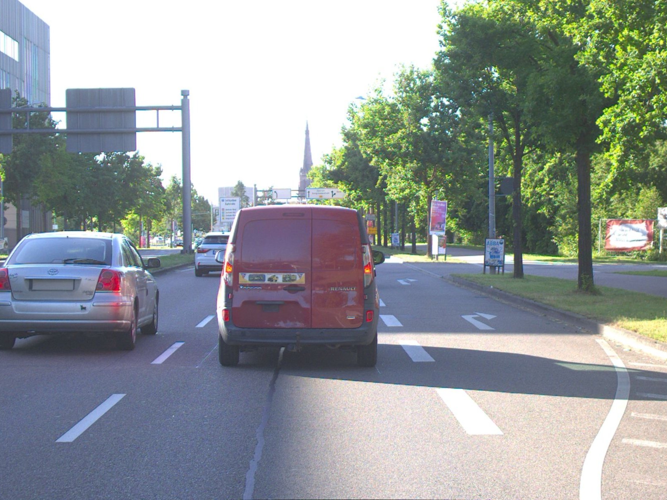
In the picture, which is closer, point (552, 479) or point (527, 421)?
point (552, 479)

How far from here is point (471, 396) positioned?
13025mm

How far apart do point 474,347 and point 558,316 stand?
6945mm

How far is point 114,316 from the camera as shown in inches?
637

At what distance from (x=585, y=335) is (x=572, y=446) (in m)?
10.6

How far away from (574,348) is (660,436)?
305 inches

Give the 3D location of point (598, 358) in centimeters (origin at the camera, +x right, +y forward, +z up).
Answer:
(314, 1696, -127)

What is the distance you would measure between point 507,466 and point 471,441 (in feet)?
3.86

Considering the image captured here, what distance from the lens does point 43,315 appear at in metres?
16.1

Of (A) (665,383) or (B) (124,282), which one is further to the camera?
(B) (124,282)

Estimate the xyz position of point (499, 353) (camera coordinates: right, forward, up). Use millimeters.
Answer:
(2046, 17586, -1261)

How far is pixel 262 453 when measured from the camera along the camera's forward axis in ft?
31.6

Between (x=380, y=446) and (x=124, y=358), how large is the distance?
702 centimetres

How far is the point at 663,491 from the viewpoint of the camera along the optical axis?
8.31m

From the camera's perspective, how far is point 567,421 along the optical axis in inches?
446

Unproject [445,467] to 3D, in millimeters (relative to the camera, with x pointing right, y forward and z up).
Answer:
(717, 9166, -1385)

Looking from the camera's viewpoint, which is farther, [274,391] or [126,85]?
[126,85]

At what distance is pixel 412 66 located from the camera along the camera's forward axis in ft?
230

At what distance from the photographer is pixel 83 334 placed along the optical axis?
16.3 m

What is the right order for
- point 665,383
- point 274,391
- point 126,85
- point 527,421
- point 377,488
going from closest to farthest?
point 377,488 < point 527,421 < point 274,391 < point 665,383 < point 126,85

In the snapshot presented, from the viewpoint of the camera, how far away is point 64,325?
16.1m

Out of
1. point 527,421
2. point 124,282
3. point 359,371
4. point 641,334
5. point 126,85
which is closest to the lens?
point 527,421

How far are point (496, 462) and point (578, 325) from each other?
1335 cm
